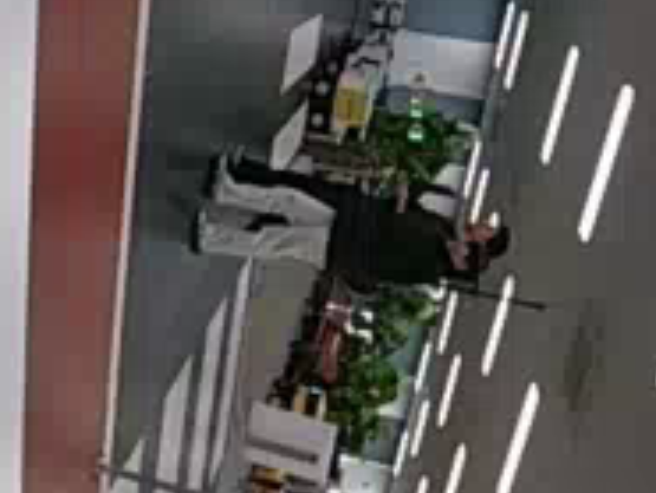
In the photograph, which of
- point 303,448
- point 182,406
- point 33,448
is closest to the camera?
point 33,448

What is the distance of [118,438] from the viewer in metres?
3.871

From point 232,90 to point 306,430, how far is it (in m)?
4.266

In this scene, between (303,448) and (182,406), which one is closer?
(182,406)

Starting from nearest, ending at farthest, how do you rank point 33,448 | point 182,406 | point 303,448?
point 33,448
point 182,406
point 303,448

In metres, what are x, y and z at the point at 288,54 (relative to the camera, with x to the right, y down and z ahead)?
(-0.366, -1.719, 6.825)

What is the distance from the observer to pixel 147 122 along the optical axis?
323.6cm

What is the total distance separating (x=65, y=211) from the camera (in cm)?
255.5

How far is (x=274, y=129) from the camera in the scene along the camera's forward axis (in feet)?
22.461

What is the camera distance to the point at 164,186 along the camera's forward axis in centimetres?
375.0

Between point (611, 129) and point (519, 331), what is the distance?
8.985ft

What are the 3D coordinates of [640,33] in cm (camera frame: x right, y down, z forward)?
(241.2, -167.8, 629.8)

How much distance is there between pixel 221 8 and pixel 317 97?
16.341 ft

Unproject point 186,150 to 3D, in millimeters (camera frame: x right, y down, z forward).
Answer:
(-765, -513, 4028)

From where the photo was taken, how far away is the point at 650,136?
555.6 centimetres

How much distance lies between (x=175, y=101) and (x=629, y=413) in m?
3.310

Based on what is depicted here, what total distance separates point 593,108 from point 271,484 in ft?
16.833

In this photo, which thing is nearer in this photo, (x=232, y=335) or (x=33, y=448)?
(x=33, y=448)

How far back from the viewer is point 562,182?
7882 mm

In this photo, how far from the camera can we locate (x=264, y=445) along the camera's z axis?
7.877 m

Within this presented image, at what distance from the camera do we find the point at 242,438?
808.0cm

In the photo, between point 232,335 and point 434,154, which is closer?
point 232,335

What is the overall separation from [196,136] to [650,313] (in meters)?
2.914
